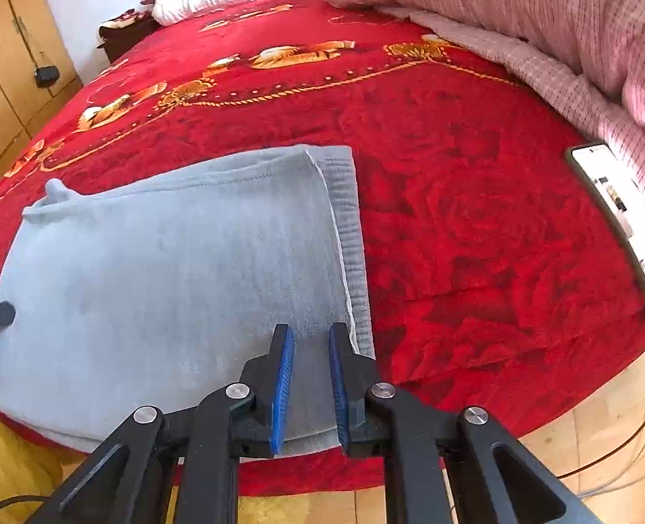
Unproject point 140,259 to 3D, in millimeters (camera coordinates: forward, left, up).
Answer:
(146, 101, 1)

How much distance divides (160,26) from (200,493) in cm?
206.3

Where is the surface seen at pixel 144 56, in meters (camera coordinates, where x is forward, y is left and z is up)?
(0.628, 0.529, 0.614)

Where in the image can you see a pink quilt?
(557, 14)

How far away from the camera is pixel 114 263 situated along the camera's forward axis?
0.487 ft

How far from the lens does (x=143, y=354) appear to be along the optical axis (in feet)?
0.415

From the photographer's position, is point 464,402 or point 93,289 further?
point 93,289

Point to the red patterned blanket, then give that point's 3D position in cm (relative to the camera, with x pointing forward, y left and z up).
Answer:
[459, 200], at (16.2, -8.1, 3.5)

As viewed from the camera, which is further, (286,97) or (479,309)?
(286,97)

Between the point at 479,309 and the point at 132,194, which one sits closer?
the point at 479,309

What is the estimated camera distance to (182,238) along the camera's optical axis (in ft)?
0.479

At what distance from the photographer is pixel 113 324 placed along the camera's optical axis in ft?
0.441

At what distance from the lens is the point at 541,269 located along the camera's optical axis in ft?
0.444

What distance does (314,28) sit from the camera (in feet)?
1.357

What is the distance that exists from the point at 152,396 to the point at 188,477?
0.094 meters

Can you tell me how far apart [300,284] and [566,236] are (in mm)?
164

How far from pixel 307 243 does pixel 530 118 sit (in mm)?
244

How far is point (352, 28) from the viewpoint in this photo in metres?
0.390

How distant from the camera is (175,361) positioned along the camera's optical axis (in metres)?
0.123

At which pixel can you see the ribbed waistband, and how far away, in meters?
(352, 240), 0.130 meters

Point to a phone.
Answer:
(627, 225)
